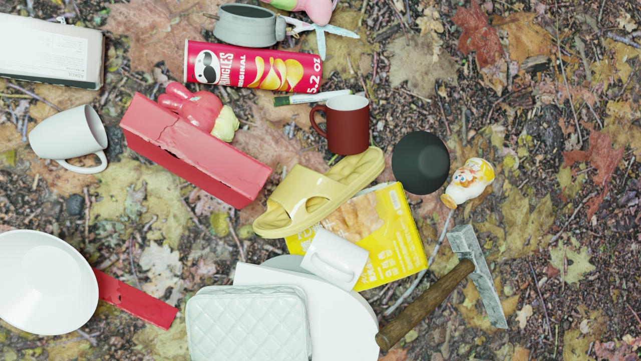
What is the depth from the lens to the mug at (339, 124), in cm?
79.5
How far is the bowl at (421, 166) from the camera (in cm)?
85.7
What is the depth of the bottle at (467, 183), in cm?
87.2
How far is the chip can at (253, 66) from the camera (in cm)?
76.6
